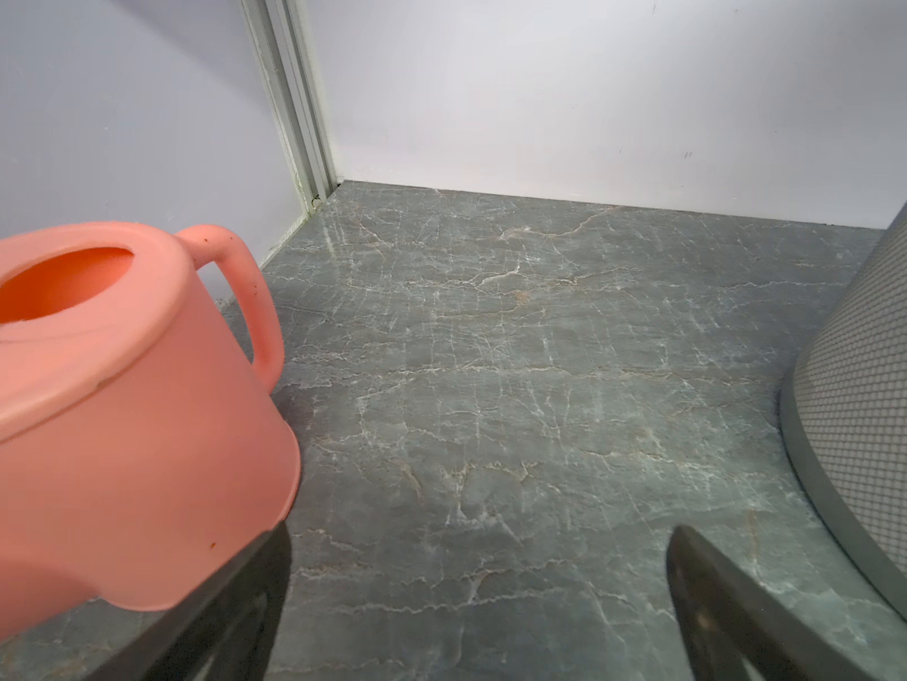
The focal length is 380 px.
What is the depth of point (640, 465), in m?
0.205
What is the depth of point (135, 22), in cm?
25.8
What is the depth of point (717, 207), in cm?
39.8
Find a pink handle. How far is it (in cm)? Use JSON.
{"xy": [210, 242], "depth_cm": 16.8}
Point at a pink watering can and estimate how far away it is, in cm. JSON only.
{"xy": [107, 448], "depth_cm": 10.8}
